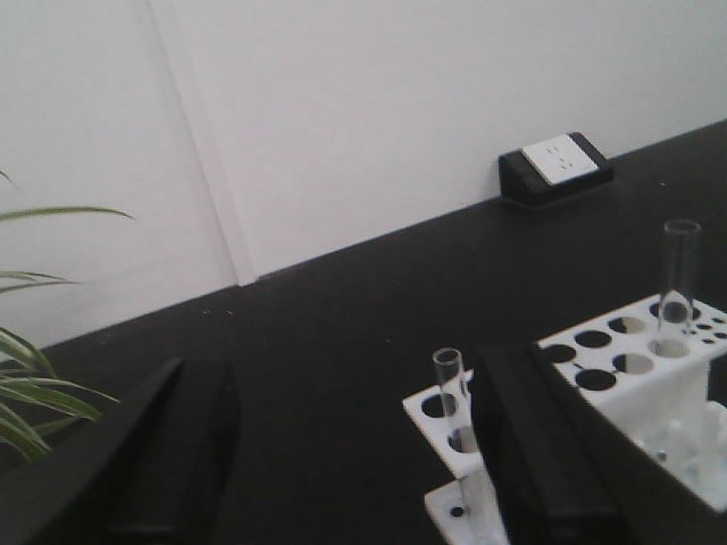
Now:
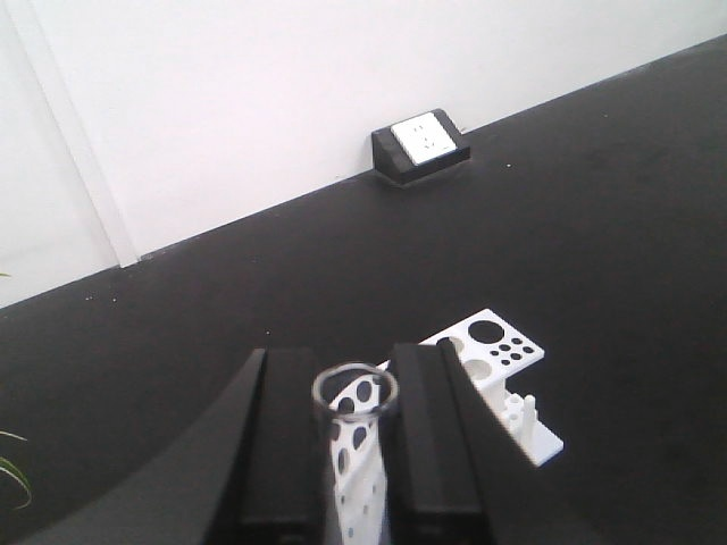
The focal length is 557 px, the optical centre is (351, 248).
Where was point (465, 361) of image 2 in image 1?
[647, 342]
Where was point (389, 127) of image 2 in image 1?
[518, 150]
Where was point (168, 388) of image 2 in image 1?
[280, 393]
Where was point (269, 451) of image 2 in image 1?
on the gripper
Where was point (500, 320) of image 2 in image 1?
[691, 301]
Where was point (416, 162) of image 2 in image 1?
[551, 183]
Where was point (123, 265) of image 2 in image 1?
[241, 284]
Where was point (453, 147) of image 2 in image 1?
[595, 167]
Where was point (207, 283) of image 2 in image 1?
[323, 298]
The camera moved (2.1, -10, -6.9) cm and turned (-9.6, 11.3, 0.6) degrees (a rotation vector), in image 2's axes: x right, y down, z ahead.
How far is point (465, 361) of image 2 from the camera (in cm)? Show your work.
Match in image 1: (647, 342)
Lens distortion: small
Corrected for the turn = (647, 342) rotated by (9.6, -11.3, -0.6) degrees = (515, 242)
Shift in y = 242 − 361 = -119 px
Pixels from centre = 242 − 248 = -6 px
Depth = (focal length × move down − pixels from centre × move ahead) / shift = (557 × (-10) − (-6) × (-6.9)) / (-119) = (-5570 − 41.4) / (-119) = -5611.4 / (-119) = 47.2 cm
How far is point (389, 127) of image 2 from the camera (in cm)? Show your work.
Match in image 1: (518, 150)
Lens distortion: small
Corrected for the turn = (518, 150) rotated by (9.6, -11.3, -0.6) degrees = (406, 54)
Shift in y = 54 − 127 = -73 px
Pixels from centre = 54 − 248 = -194 px
Depth = (focal length × move down − pixels from centre × move ahead) / shift = (557 × (-10) − (-194) × (-6.9)) / (-73) = (-5570 − 1338.6) / (-73) = -6908.6 / (-73) = 94.6 cm
